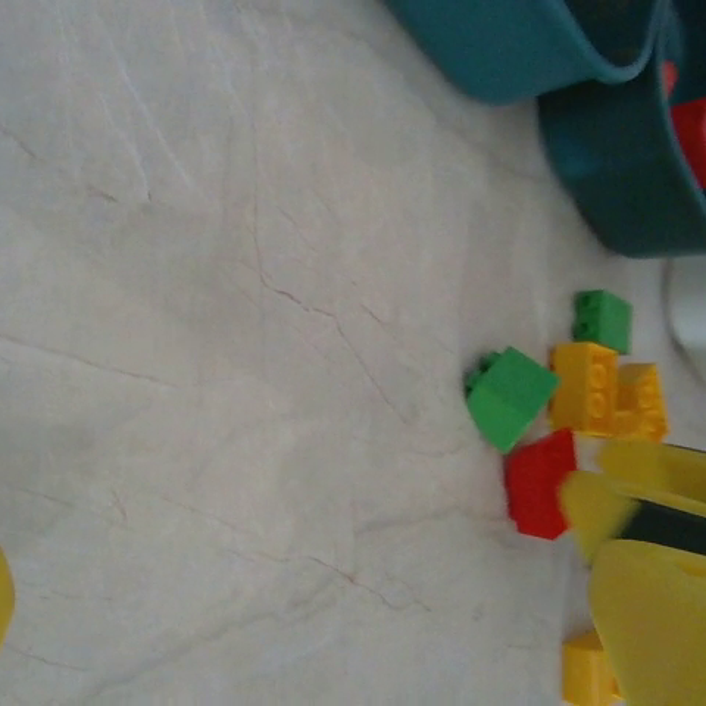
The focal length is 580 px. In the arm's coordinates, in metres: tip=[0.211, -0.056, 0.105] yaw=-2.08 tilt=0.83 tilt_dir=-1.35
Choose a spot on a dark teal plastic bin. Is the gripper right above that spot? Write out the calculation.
Dark teal plastic bin: pixel (503, 50)
Spot straight below the gripper: (92, 493)
Error right in the picture ≈ 0.149 m
Error up in the picture ≈ 0.168 m
Picture right, in the arm's axes = (cos(yaw), sin(yaw)) = (cos(-2.08), sin(-2.08)) = (-0.487, -0.873)
Picture up, in the arm's axes = (-sin(yaw), cos(yaw)) = (0.873, -0.487)
Move = error right * picture right + error up * picture up = 0.149 * (-0.487, -0.873) + 0.168 * (0.873, -0.487) = (0.074, -0.212) m
Target = tip + move = (0.211, -0.056) + (0.074, -0.212) = (0.285, -0.268) m
Distance to move = sqrt(0.074^2 + (-0.212)^2) = 0.225 m
Lined up (within 0.02 m)? 0.225 >= 0.02, so no
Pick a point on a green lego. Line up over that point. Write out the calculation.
Green lego: pixel (511, 389)
Spot straight below the gripper: (92, 493)
Error right in the picture ≈ 0.180 m
Error up in the picture ≈ 0.030 m
Picture right, in the arm's axes = (cos(yaw), sin(yaw)) = (cos(-2.08), sin(-2.08)) = (-0.487, -0.873)
Picture up, in the arm's axes = (-sin(yaw), cos(yaw)) = (0.873, -0.487)
Move = error right * picture right + error up * picture up = 0.180 * (-0.487, -0.873) + 0.030 * (0.873, -0.487) = (-0.061, -0.172) m
Target = tip + move = (0.211, -0.056) + (-0.061, -0.172) = (0.150, -0.228) m
Distance to move = sqrt((-0.061)^2 + (-0.172)^2) = 0.182 m
Lined up already (within 0.02 m)? 0.182 >= 0.02, so no
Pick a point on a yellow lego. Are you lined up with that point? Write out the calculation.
Yellow lego: pixel (586, 366)
Spot straight below the gripper: (92, 493)
Error right in the picture ≈ 0.248 m
Error up in the picture ≈ 0.041 m
Picture right, in the arm's axes = (cos(yaw), sin(yaw)) = (cos(-2.08), sin(-2.08)) = (-0.487, -0.873)
Picture up, in the arm's axes = (-sin(yaw), cos(yaw)) = (0.873, -0.487)
Move = error right * picture right + error up * picture up = 0.248 * (-0.487, -0.873) + 0.041 * (0.873, -0.487) = (-0.085, -0.236) m
Target = tip + move = (0.211, -0.056) + (-0.085, -0.236) = (0.126, -0.292) m
Distance to move = sqrt((-0.085)^2 + (-0.236)^2) = 0.251 m
Lined up (within 0.02 m)? 0.251 >= 0.02, so no
